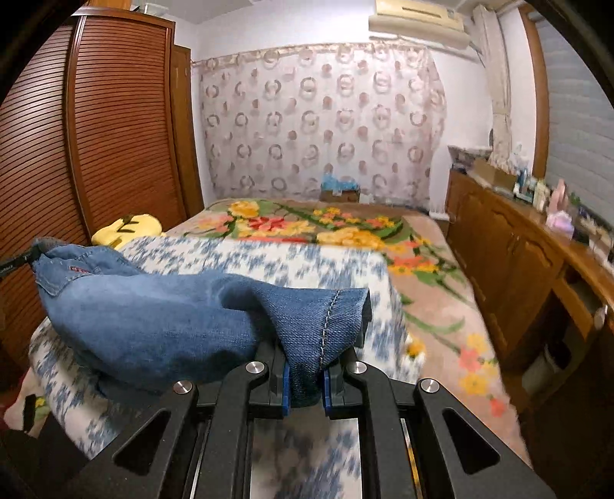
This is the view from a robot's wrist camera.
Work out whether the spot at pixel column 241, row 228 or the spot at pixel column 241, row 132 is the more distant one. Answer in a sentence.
In this photo, of the spot at pixel column 241, row 228 and the spot at pixel column 241, row 132, the more distant one is the spot at pixel column 241, row 132.
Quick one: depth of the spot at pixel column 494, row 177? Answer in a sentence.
Along the camera's viewing axis, the spot at pixel column 494, row 177 is 1.16 metres out.
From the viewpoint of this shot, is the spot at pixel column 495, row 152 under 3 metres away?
yep
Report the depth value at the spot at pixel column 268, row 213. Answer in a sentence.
The picture puts the spot at pixel column 268, row 213 at a depth of 1.42 metres.
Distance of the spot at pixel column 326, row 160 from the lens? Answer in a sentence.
The picture puts the spot at pixel column 326, row 160 at a depth of 2.02 metres.
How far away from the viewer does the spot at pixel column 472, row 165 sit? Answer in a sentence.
The spot at pixel column 472, row 165 is at a depth of 1.43 metres.
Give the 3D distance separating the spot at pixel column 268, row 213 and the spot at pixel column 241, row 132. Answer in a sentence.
The estimated distance from the spot at pixel column 241, row 132 to the spot at pixel column 268, row 213 is 1.16 metres.
